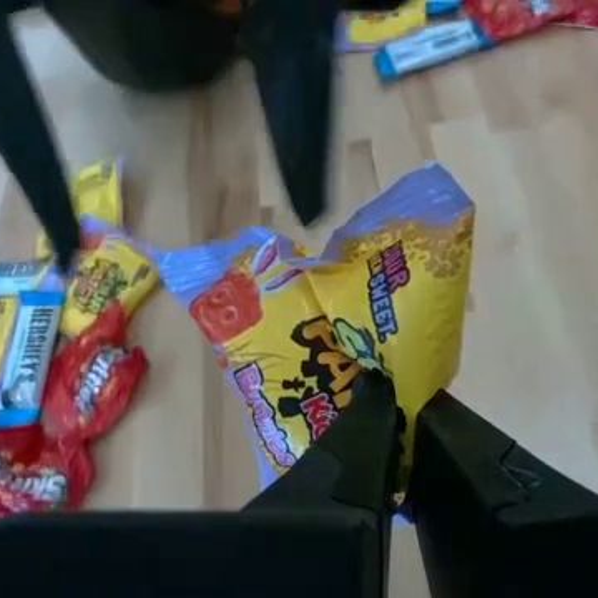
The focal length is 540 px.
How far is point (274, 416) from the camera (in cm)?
11.5
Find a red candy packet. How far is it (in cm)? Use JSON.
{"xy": [97, 372], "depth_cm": 33.5}
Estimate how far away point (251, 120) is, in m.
0.434
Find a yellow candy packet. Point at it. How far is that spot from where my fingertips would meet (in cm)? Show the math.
Where the fingertips would meet: pixel (400, 398), depth ≈ 11.0 cm
Yellow candy packet: pixel (115, 276), depth ≈ 37.0 cm
Forward = object depth − fingertip depth = 37.0 − 11.0 = 26.0 cm
Right of the fingertips ≈ -17.2 cm
Down from the fingertips ≈ -3.8 cm
Distance = √(forward² + right² + down²) = √(26.0² + (-17.2)² + (-3.8)²) = 31.4 cm
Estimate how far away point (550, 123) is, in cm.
38.5
